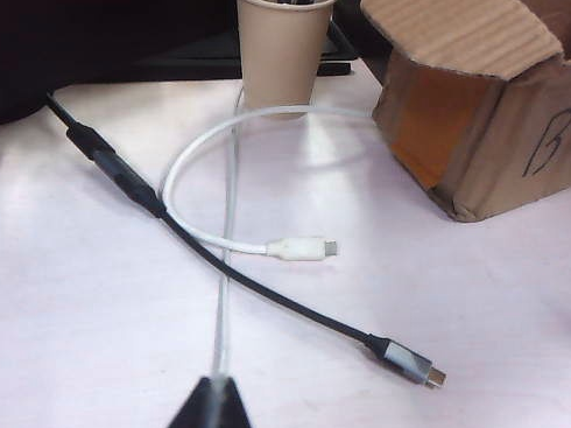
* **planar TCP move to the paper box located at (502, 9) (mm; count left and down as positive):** -112, -31
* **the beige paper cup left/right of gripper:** right
